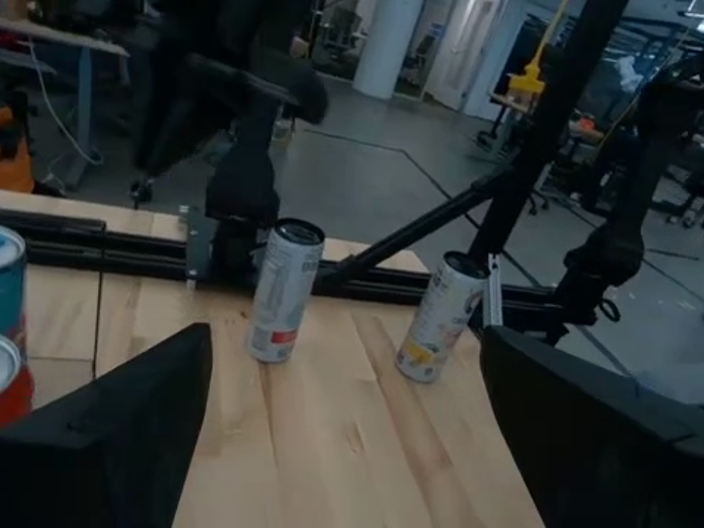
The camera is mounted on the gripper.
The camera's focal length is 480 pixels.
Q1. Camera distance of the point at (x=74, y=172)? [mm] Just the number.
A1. 2591

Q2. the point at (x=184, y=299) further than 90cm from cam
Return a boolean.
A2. False

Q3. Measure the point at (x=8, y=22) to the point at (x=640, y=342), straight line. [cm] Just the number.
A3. 375.0

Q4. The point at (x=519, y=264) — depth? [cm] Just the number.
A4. 334.9

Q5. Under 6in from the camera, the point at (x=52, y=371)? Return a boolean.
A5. False

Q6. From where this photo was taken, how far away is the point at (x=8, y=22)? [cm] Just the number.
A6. 211.9

